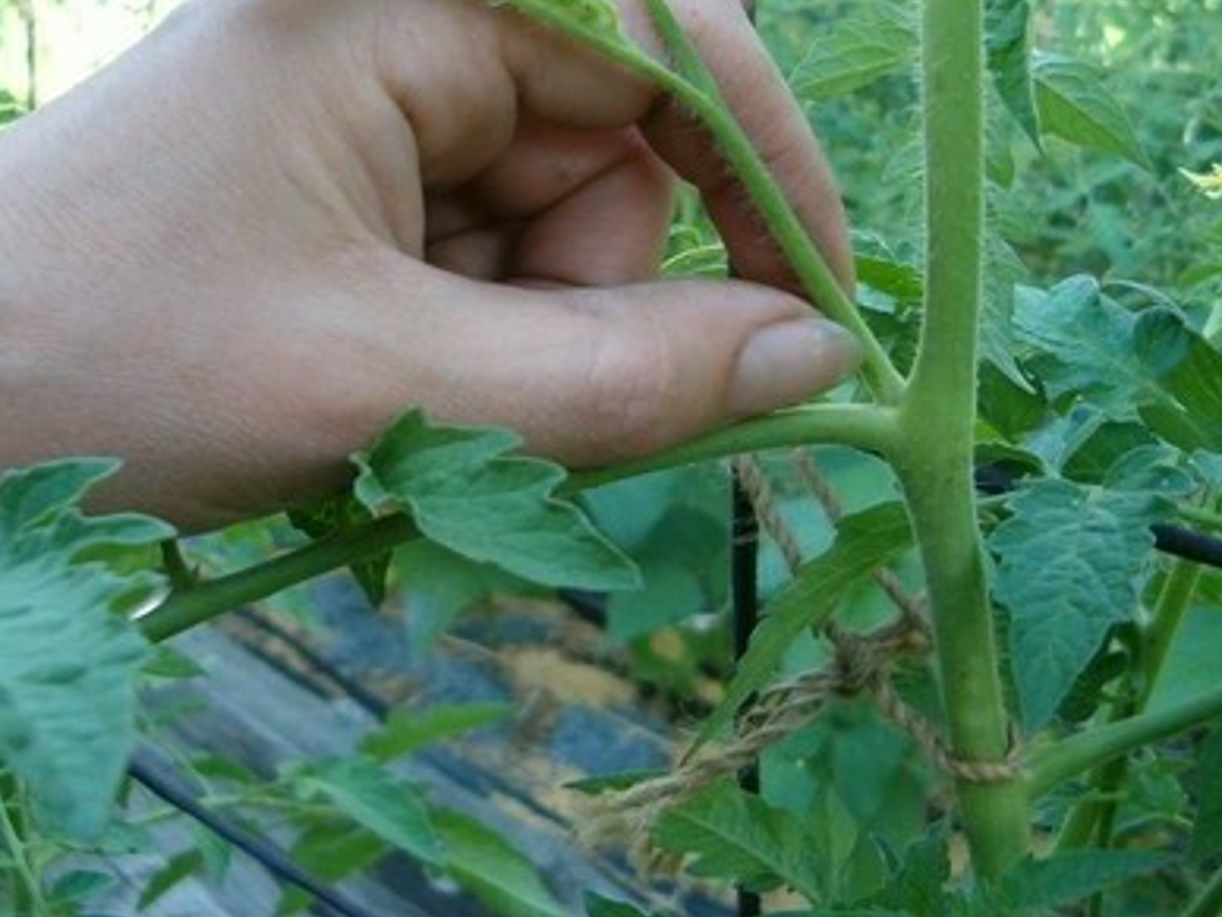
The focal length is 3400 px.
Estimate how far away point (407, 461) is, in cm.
50.1
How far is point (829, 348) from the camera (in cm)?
53.5
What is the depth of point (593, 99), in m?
0.570
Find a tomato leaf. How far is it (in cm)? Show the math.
Pixel: (33, 641)
Opposite edges: (1, 483), (80, 836)
Span in the image = sqrt((80 - 1)^2 + (836 - 483)^2) = 362 px
Real span: about 4.5 cm
Distance from the camera = focal length * real span / span in the image = 3400 * 4.5 / 362 = 42.3 cm
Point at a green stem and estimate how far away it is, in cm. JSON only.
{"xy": [640, 64], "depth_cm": 52.3}
